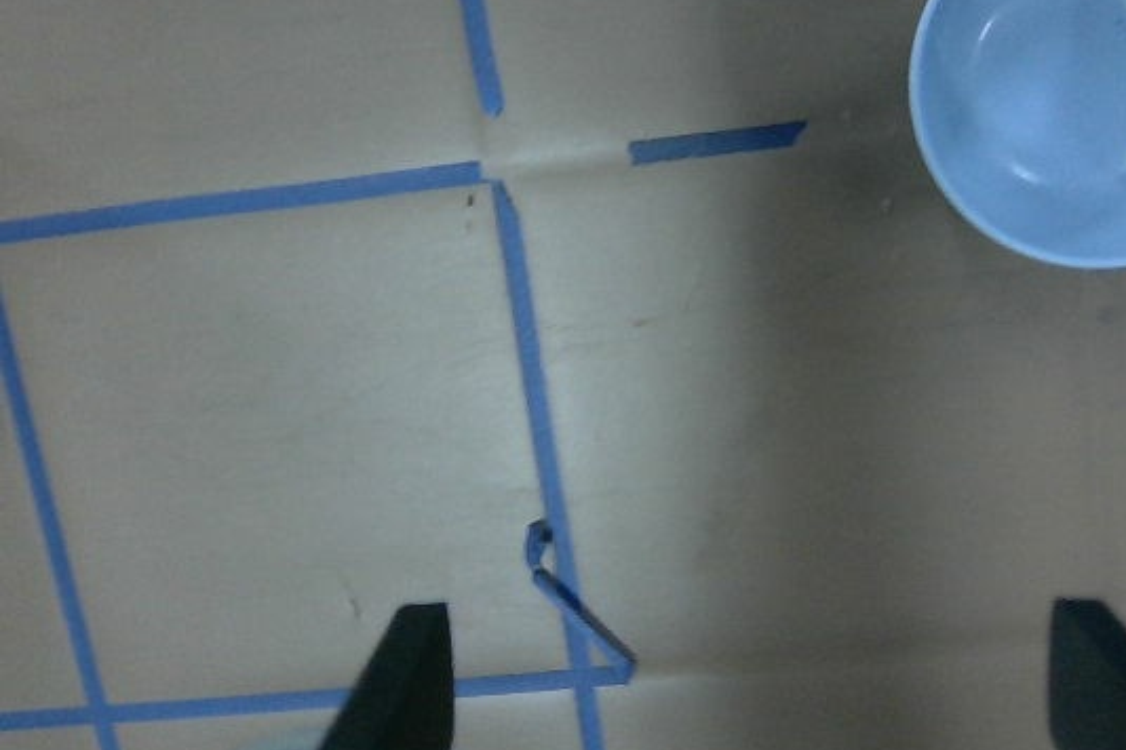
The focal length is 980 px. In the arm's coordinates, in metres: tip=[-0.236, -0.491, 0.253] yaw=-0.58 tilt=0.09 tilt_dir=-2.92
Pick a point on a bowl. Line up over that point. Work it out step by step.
Bowl: at (1108, 64)
Where the gripper would land: (749, 292)
Error right in the image ≈ 0.142 m
Error up in the image ≈ 0.094 m
Image right, in the arm's axes = (cos(yaw), sin(yaw)) = (cos(-0.58), sin(-0.58)) = (0.836, -0.548)
Image up, in the arm's axes = (-sin(yaw), cos(yaw)) = (0.548, 0.836)
Move = error right × image right + error up × image up = 0.142 × (0.836, -0.548) + 0.094 × (0.548, 0.836) = (0.170, 0.001) m
New position = tip + move = (-0.236, -0.491) + (0.170, 0.001) = (-0.066, -0.490) m
Distance to move = √(0.170² + 0.001²) = 0.170 m
Lined up before moving (within 0.02 m)? 0.170 ≥ 0.02, so no
